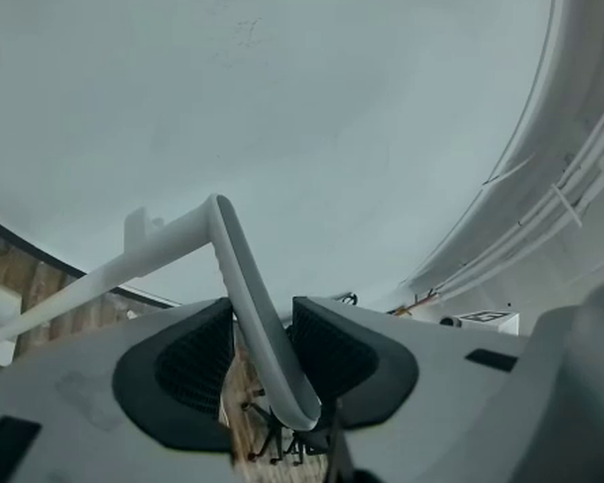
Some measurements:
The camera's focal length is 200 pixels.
Give me the depth of the spot at column 99, row 195. (in cm)
31
From the camera's point of view, which is nearer: the spot at column 313, row 29 or the spot at column 218, row 286?
spot at column 313, row 29
is the spot at column 284, row 200 behind the spot at column 165, row 158 depth-wise
yep
Estimate depth: the spot at column 395, row 291. (in cm)
435
Range to the spot at column 185, row 121 in cm?
27
how far the spot at column 185, row 121 from the spot at column 218, row 286
(in cm)
80
Give the 3D distance separating the spot at column 165, row 158 and the spot at column 284, row 200. (in cm)
33
